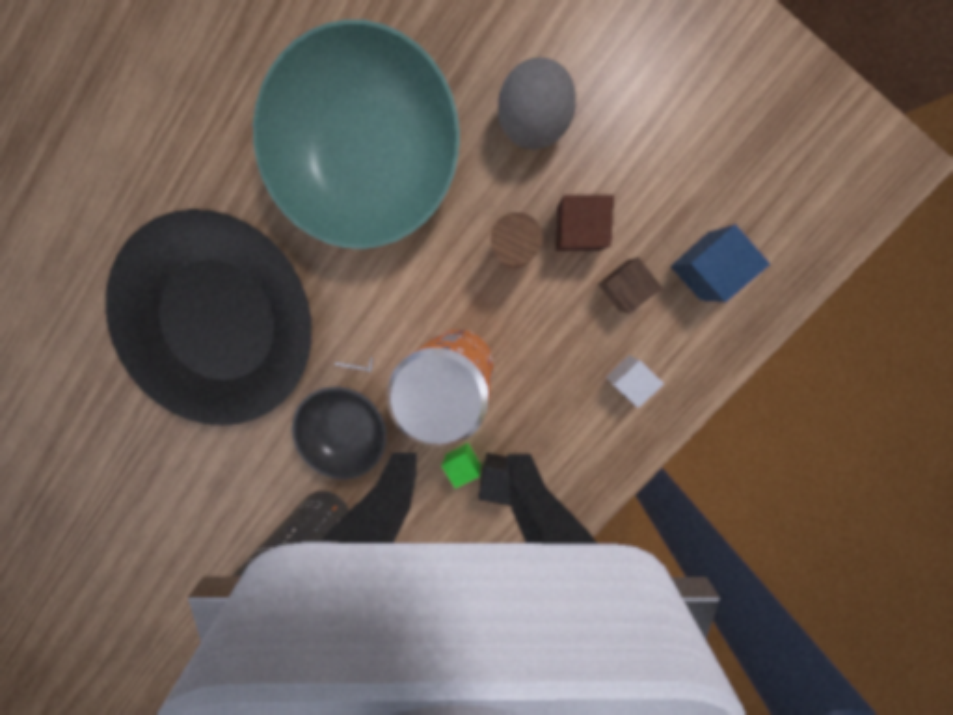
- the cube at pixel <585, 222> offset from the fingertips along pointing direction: 0.20 metres
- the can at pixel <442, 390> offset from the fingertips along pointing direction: 0.11 metres
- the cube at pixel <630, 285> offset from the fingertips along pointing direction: 0.20 metres
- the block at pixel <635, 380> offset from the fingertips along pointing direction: 0.18 metres
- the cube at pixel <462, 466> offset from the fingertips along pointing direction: 0.19 metres
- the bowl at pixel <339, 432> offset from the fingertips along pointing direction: 0.22 metres
